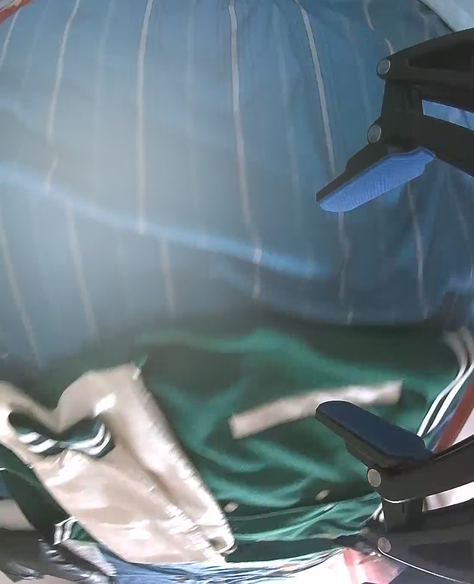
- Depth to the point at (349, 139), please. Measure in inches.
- 6.4 inches
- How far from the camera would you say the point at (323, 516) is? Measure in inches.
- 12.2 inches
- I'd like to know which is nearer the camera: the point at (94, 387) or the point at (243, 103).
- The point at (243, 103)
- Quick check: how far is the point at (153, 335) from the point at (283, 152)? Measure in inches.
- 6.6 inches
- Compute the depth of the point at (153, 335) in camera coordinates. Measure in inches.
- 7.7 inches
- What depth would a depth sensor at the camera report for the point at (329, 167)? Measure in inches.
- 6.7 inches
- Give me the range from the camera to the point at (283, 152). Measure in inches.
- 6.5 inches
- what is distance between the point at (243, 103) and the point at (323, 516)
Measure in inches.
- 22.2 inches
